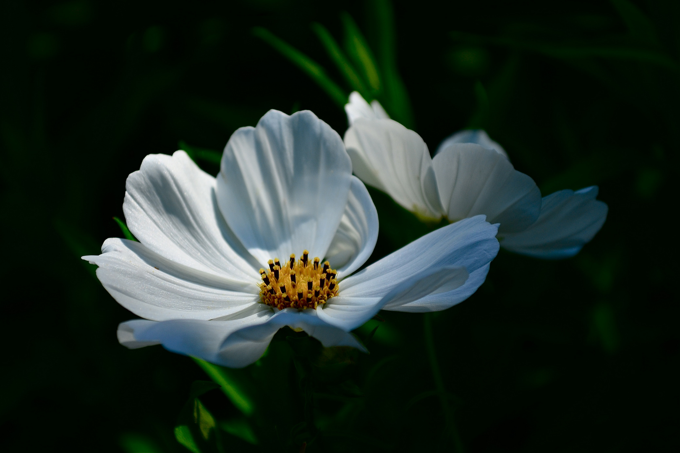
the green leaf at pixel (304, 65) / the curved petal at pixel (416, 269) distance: 7.3 cm
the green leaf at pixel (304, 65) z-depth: 19.1 cm
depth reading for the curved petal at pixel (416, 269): 13.8 cm
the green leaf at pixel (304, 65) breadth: 0.3 cm
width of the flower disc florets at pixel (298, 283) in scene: 1.4 cm
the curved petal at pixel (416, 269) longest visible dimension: 3.1 cm
